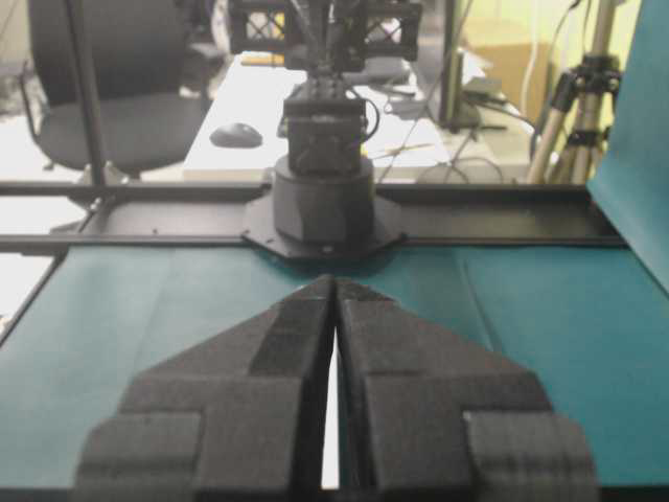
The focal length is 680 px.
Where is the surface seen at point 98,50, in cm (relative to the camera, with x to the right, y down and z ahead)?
(-61.4, -55.7, 180.0)

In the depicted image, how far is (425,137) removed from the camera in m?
1.209

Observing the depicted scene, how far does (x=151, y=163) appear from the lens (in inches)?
62.52

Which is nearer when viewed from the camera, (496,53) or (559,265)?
(559,265)

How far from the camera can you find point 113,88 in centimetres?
186.7

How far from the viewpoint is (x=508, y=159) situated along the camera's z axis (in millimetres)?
1135

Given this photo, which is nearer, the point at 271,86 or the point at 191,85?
the point at 271,86

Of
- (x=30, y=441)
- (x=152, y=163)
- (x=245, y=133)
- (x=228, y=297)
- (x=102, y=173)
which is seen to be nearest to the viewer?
(x=30, y=441)

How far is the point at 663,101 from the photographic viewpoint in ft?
1.996

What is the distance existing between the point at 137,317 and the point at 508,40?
2389 millimetres

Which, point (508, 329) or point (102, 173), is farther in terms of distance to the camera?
point (102, 173)

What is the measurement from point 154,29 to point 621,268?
1528 millimetres

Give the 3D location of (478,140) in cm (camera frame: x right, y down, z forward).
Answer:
(26.5, -21.5, 121.5)

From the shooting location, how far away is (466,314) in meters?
0.614

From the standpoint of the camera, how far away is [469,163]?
1.118 meters

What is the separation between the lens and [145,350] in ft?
1.888

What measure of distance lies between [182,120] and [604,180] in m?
1.253

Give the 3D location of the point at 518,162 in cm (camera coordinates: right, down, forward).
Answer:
(31.2, -16.2, 112.5)

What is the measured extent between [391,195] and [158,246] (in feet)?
0.946

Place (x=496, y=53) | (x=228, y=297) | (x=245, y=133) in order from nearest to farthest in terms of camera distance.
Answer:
1. (x=228, y=297)
2. (x=245, y=133)
3. (x=496, y=53)

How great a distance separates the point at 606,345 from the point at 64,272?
1.709 ft

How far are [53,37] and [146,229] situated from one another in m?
1.234

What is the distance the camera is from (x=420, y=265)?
0.693 metres
